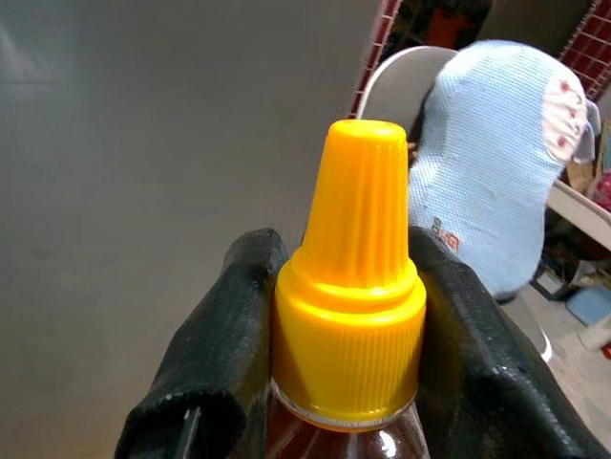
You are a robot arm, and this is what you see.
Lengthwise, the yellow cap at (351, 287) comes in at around 2.1 in.
